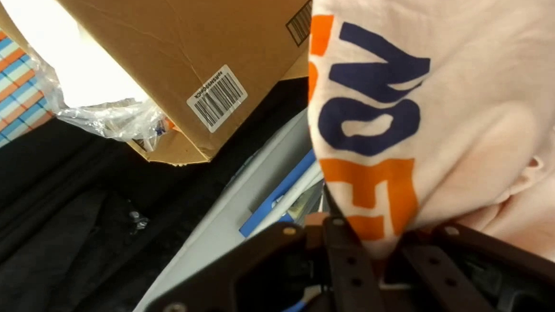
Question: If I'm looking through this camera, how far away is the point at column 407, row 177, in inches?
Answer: 4.7 in.

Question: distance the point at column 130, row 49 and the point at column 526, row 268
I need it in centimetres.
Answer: 38.9 cm.

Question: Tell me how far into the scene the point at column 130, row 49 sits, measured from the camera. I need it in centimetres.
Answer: 37.8 cm.

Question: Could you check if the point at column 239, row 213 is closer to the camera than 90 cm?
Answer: No.

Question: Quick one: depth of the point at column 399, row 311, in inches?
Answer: 3.4 in.

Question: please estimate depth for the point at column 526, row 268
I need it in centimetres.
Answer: 9.9 cm.

